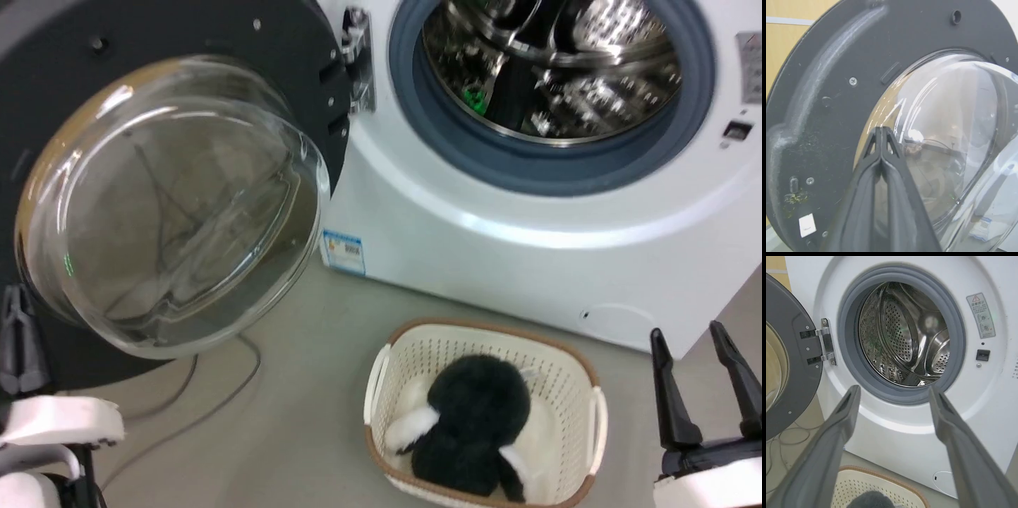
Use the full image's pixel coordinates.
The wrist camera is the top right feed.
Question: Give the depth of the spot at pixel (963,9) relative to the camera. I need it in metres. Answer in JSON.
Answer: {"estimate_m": 0.188}

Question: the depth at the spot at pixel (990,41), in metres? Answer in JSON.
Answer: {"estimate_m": 0.233}

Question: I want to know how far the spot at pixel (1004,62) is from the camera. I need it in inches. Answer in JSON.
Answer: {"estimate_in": 10.6}

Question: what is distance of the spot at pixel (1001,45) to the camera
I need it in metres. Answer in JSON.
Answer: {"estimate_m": 0.252}

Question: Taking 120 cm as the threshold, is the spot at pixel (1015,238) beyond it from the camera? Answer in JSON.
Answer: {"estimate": false}

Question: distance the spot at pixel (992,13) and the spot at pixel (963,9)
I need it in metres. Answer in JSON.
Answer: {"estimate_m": 0.062}

